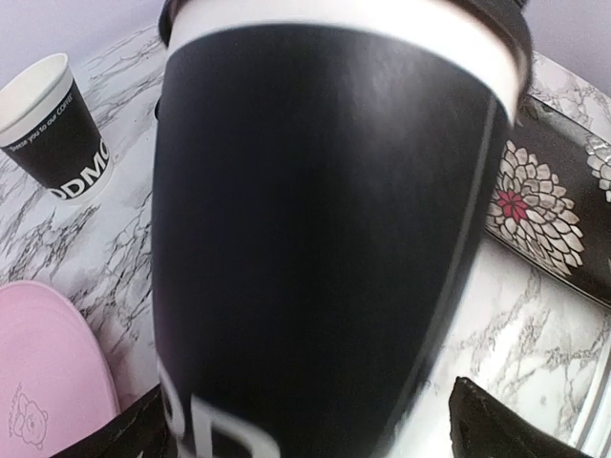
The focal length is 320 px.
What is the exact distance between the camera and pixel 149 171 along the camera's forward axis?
9.69 inches

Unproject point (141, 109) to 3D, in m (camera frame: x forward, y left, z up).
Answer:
(0.291, 0.179, 0.134)

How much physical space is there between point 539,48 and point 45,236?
0.723 m

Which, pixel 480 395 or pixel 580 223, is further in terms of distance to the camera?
pixel 580 223

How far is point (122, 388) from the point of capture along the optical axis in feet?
0.530

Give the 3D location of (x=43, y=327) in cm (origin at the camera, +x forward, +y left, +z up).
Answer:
(17.3, 19.6, -6.7)

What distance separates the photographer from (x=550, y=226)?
0.196 m

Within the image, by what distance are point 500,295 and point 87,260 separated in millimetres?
296

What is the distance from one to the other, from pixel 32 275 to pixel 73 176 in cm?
9.3

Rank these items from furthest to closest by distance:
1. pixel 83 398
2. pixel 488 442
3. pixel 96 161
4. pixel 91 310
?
pixel 96 161 → pixel 91 310 → pixel 83 398 → pixel 488 442

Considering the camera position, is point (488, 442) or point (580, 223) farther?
point (580, 223)

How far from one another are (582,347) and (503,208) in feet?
0.388

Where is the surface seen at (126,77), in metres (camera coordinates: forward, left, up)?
(0.331, 0.236, 0.201)

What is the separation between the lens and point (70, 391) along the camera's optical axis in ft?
0.504

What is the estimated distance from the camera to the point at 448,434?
145mm

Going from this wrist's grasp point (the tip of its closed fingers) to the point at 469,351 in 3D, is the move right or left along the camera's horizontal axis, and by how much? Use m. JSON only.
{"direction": "right", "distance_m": 0.093}

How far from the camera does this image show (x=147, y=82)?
1.045 feet

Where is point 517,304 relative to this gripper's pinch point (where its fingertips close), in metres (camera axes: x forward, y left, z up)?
(0.086, -0.135, 0.008)

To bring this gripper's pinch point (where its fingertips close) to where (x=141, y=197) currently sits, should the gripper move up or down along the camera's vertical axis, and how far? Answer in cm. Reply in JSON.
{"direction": "up", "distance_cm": 8.3}

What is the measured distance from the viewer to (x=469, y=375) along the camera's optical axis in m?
0.161

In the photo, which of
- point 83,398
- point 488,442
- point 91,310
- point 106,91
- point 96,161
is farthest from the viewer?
point 106,91

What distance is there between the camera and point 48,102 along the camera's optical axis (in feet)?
0.497

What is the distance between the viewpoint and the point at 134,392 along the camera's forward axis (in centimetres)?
16.1

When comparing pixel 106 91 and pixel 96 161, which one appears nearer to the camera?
pixel 96 161

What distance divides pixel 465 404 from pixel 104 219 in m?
0.264

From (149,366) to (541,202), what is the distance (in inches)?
11.84

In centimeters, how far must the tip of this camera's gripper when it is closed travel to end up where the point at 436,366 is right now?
10.4
